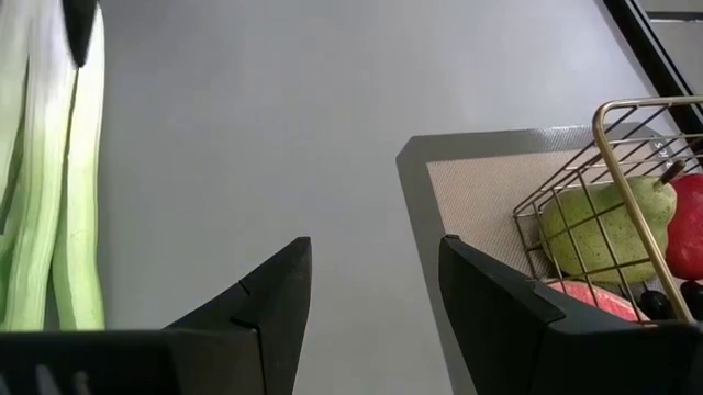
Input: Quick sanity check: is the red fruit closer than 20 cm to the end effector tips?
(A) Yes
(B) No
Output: (B)
